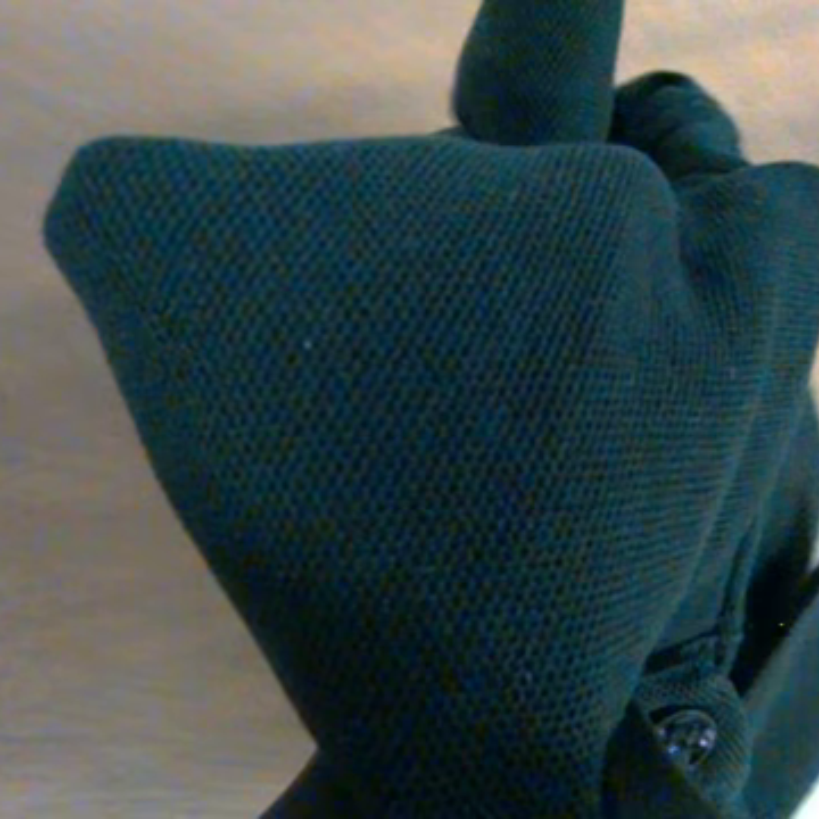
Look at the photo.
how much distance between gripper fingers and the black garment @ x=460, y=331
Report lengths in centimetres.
Something like 5 cm.
